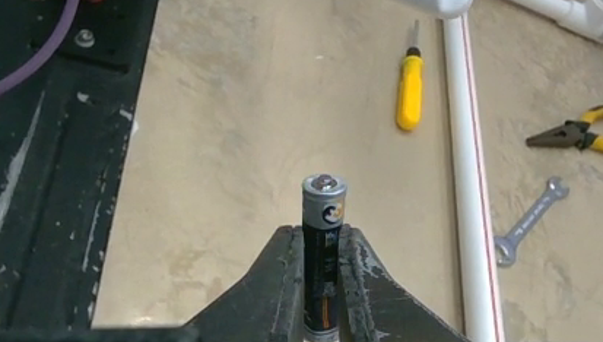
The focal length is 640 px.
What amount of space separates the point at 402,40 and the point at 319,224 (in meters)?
0.503

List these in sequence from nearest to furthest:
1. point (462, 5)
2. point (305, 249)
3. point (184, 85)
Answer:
point (305, 249) < point (462, 5) < point (184, 85)

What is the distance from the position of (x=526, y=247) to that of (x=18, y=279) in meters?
0.370

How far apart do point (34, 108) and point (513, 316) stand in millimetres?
365

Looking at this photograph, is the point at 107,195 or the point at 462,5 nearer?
the point at 462,5

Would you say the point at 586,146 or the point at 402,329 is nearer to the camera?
the point at 402,329

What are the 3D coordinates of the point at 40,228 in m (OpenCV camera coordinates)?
(-0.153, 0.033, 0.381)

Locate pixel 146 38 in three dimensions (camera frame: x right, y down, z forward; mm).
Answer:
(-121, -104, 497)

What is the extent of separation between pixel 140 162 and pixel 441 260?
0.227 meters

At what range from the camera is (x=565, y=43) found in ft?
2.383

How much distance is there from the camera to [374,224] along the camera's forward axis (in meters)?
0.468

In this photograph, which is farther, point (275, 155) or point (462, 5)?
point (275, 155)

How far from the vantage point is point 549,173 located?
1.887 ft

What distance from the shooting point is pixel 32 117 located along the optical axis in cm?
41.9

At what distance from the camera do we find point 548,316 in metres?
0.477

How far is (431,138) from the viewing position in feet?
1.784

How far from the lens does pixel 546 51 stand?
69.7 centimetres

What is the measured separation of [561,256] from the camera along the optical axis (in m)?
0.519

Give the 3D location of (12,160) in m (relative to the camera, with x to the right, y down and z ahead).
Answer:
(-0.177, -0.007, 0.397)

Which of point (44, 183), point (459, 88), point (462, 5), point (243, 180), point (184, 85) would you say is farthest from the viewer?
point (459, 88)

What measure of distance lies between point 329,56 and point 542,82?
0.823 feet

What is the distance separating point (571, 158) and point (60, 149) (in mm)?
455

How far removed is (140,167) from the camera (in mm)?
426
